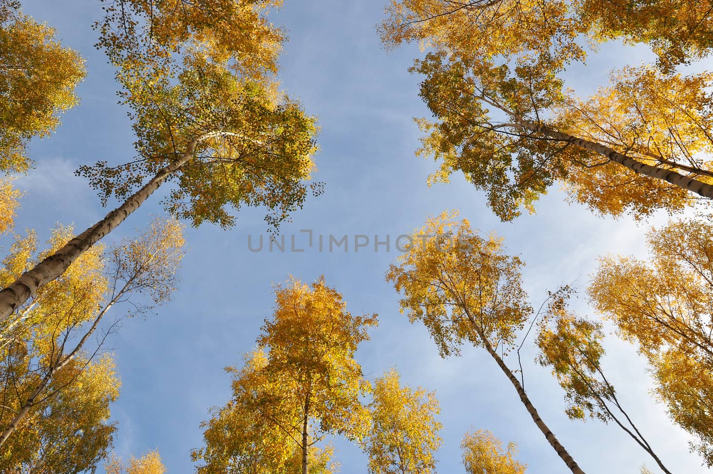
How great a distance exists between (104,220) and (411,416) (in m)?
12.3

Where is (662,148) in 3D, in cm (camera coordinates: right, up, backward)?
(865, 249, -850)

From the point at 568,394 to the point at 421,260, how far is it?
7113 mm

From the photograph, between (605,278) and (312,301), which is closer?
(312,301)

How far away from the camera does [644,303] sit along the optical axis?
1148 centimetres

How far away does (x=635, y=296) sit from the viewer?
11766 millimetres

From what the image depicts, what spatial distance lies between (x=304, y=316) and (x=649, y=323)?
12695mm

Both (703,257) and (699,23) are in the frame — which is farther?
(703,257)

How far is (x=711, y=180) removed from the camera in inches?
343

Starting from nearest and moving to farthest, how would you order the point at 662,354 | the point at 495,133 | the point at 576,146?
1. the point at 576,146
2. the point at 495,133
3. the point at 662,354

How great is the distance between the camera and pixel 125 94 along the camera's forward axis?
7389 millimetres

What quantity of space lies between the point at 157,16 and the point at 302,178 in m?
5.48

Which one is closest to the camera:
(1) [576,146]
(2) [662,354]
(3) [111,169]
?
(3) [111,169]

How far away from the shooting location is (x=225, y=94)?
9.21 metres

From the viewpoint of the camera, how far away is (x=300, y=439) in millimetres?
9659

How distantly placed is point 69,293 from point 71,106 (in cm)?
700

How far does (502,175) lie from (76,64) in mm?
15506

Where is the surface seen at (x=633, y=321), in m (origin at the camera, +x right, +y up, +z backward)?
(10.72, -3.30, -11.55)

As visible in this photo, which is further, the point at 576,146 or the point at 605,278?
the point at 605,278

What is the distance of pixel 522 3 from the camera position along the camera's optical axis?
1033 cm

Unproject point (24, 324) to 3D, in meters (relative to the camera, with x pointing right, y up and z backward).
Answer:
(-12.26, -3.23, -11.11)

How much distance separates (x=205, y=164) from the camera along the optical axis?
7.49 meters

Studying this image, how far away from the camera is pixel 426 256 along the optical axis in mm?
12286
